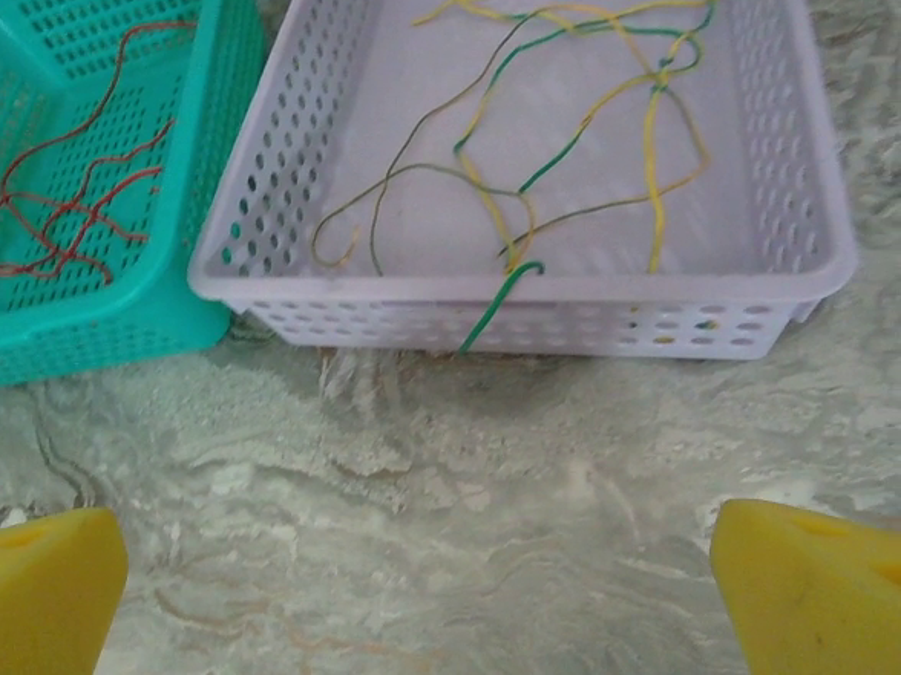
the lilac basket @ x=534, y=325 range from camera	25.0 centimetres
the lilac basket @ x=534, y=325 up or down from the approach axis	Down
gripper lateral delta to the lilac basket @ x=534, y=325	Right: 5.0 centimetres
